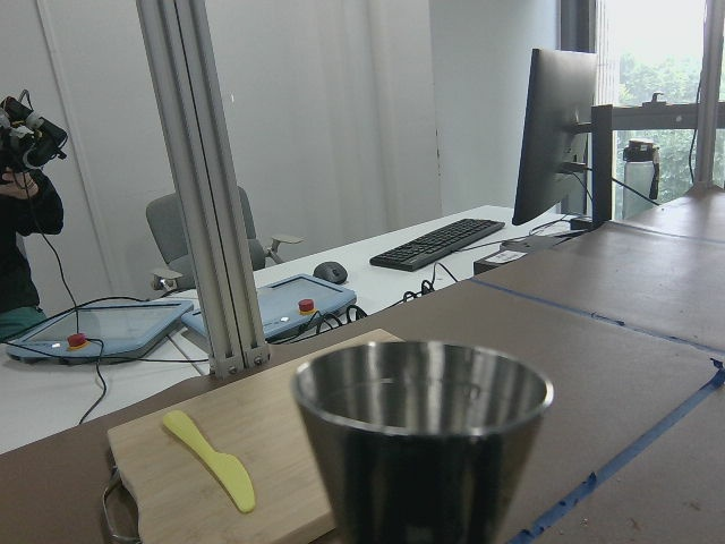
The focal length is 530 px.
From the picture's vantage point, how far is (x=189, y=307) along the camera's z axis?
1084mm

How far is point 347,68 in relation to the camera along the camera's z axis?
8.810 feet

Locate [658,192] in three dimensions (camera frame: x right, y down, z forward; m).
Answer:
(0.716, -0.201, 1.274)

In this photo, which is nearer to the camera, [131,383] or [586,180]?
[131,383]

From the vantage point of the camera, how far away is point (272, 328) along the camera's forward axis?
948 millimetres

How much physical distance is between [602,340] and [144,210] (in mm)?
2186

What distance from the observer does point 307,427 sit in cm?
22.9

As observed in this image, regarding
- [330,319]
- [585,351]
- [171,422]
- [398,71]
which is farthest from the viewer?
[398,71]

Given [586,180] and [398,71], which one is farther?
[398,71]

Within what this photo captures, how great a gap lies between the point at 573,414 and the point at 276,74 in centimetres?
249.5

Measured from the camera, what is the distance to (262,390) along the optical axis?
1.827 feet

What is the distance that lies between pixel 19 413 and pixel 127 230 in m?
1.662

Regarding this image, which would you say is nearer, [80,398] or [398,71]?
[80,398]

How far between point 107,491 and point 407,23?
2.338 metres

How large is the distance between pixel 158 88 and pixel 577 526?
0.532 m

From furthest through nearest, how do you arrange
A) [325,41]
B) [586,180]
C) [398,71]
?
[325,41], [398,71], [586,180]

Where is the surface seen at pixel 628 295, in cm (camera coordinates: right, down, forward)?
(37.0, 2.8, 73.5)

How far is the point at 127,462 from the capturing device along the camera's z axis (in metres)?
0.459

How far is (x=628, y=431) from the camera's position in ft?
1.502

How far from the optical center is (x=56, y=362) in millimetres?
972

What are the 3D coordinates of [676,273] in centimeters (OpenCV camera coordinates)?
(47.0, -0.2, 78.8)

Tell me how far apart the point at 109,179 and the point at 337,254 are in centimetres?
133.6

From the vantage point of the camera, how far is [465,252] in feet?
4.430
